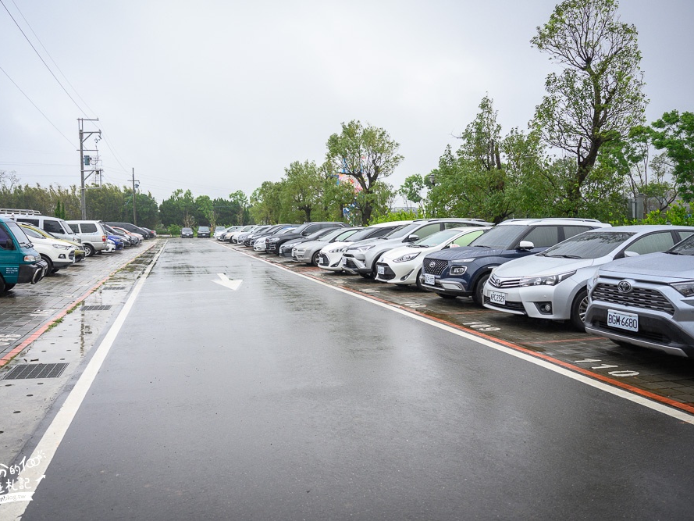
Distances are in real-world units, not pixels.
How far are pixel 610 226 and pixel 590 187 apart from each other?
9687 mm

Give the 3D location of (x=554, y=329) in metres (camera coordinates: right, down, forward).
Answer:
(3.14, 1.04, 8.45)

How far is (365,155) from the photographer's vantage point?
41.5 meters

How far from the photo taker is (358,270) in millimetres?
15188

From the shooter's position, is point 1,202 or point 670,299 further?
point 1,202

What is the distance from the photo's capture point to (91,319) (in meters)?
9.38

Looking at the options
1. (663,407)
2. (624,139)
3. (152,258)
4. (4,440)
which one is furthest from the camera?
(152,258)

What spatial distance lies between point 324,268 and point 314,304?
272 inches

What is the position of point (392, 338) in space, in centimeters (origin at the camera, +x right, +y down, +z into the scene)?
(63, 109, 774)

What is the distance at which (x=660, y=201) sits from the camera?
46.1 m

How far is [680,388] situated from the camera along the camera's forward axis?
541 cm

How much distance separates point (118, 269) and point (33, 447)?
17587 millimetres

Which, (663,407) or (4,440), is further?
(663,407)

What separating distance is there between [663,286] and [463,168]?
20017 mm

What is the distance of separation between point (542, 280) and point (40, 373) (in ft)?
21.7

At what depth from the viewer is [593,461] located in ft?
12.3

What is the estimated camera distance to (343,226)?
89.9ft

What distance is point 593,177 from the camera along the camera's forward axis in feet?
60.2

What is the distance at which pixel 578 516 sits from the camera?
304 cm

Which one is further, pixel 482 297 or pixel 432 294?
pixel 432 294

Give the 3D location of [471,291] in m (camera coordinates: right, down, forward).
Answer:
(2.28, 0.57, 10.23)

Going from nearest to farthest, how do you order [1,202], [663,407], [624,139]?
[663,407]
[624,139]
[1,202]

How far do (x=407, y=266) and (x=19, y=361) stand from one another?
8.31m
